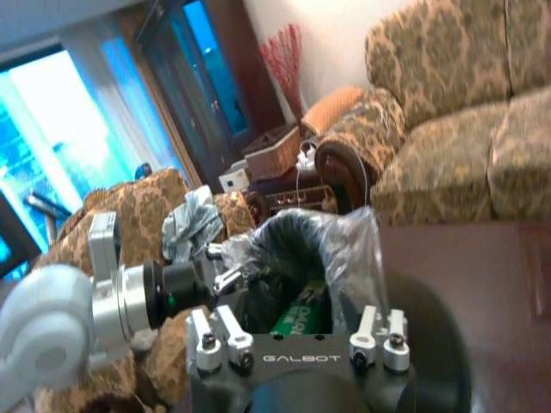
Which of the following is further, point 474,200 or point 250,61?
point 250,61

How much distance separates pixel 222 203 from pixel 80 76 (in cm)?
288.4

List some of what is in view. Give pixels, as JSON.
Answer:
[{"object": "green package", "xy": [300, 317]}]

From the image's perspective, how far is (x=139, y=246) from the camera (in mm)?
1787

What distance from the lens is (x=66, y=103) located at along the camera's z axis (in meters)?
3.303

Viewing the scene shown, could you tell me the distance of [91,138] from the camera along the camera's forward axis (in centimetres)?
342.5

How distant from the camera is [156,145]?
3830 millimetres

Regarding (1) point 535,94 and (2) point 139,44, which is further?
(2) point 139,44

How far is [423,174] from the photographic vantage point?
1.321 metres

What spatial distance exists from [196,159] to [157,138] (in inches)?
22.91

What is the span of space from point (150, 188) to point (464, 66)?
1.993 m

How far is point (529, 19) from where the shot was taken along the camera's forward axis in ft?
4.337

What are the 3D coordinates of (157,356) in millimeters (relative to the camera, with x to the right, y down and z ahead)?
(-562, 512, 1305)

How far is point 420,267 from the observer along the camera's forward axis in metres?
0.834

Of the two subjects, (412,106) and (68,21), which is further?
(68,21)

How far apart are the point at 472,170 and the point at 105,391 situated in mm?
1632

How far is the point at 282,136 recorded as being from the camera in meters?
2.177

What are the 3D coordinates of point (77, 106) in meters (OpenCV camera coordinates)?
(-2.418, -0.953, 3.360)
